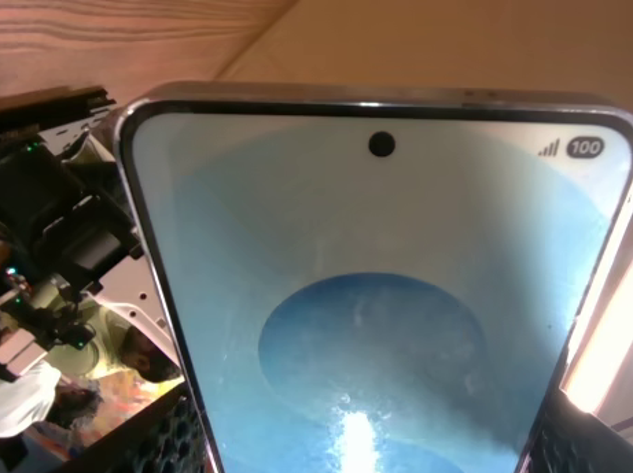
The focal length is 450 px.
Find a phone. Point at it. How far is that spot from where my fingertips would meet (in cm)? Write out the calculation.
Where the fingertips would meet: at (365, 405), depth ~ 9.5 cm
Phone: at (383, 225), depth ~ 7.2 cm
Ahead = object depth - fingertip depth = 7.2 - 9.5 = -2.3 cm
Right of the fingertips ~ 0.3 cm
Down from the fingertips ~ -3.7 cm
Total distance = sqrt(ahead**2 + right**2 + down**2) = sqrt((-2.3)**2 + 0.3**2 + (-3.7)**2) = 4.4 cm
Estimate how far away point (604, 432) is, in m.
0.071
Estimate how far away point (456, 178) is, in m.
0.068
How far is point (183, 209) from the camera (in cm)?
7.1
